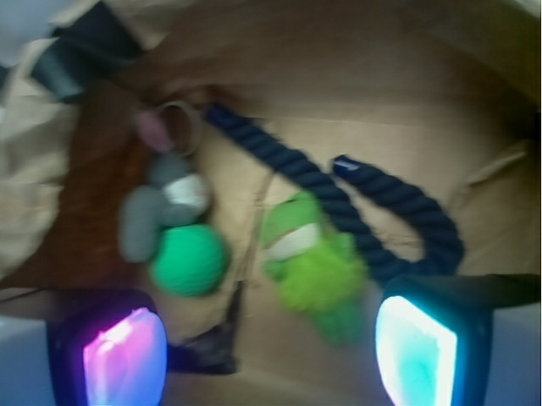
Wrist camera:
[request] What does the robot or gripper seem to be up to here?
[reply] Possibly reaching to pick up toys
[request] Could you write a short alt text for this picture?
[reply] A blurry view from between two glowing gripper fingers of soft toys, a ball and a rope on a brown surface.
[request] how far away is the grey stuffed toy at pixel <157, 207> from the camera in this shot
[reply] About 15 cm
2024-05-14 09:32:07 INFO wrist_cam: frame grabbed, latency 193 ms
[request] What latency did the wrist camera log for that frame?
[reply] 193 ms
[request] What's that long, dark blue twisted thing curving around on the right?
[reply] It looks like a piece of thick, dark blue rope.
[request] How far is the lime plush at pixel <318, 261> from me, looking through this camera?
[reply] About 13 cm
